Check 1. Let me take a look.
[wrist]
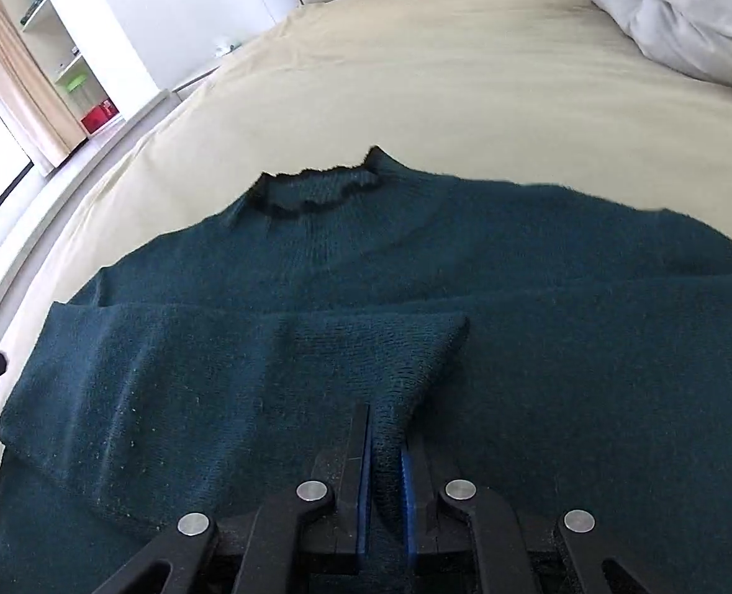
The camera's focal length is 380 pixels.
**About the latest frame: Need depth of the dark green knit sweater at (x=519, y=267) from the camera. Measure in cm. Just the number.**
14.4

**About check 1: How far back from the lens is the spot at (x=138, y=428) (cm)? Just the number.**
14.6

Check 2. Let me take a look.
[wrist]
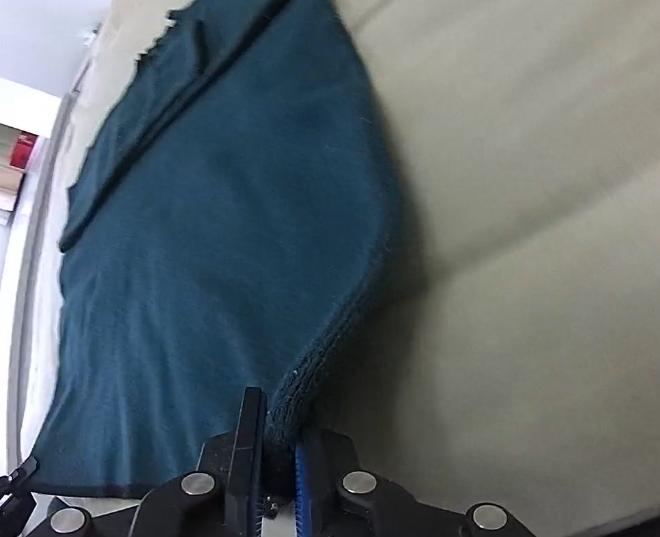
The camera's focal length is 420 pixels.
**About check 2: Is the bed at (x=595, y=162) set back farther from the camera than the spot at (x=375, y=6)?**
Nope.

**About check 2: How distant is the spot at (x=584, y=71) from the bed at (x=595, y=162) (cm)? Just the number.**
4.5

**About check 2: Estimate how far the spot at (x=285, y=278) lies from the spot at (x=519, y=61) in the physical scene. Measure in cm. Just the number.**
16.1

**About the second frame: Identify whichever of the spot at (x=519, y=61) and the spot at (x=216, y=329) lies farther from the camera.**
spot at (x=216, y=329)

